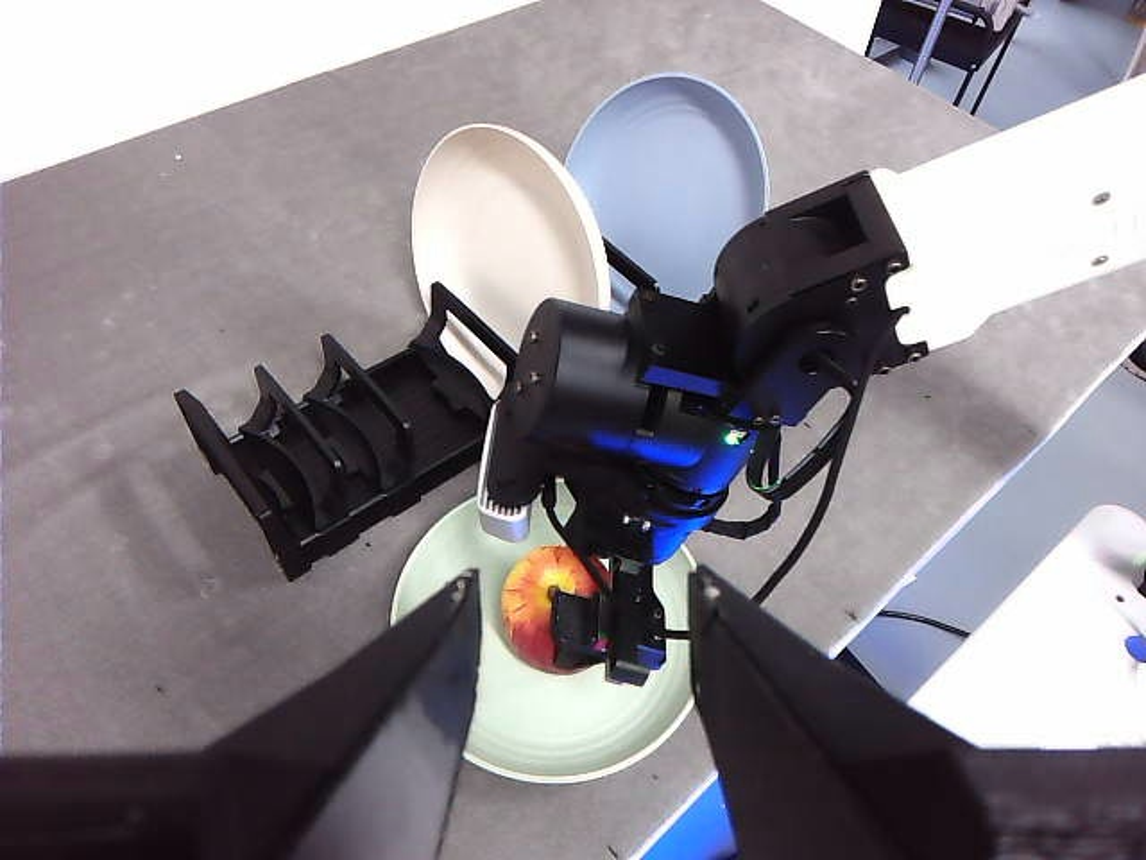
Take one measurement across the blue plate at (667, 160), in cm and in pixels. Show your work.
Real size ≈ 14.5 cm
Edges: (614, 240), (738, 107)
Apparent size = √((738 - 614)² + (240 - 107)²) = 182 px
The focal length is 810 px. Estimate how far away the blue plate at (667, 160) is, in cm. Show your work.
Depth = focal length · real size / apparent size = 810 · 14.5 / 182 = 64.5 cm
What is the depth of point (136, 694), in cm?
48.5
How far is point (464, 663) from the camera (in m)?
0.115
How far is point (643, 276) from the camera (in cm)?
64.0
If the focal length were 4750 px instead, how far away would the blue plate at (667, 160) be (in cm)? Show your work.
Depth = focal length · real size / apparent size = 4750 · 14.5 / 182 = 378.4 cm
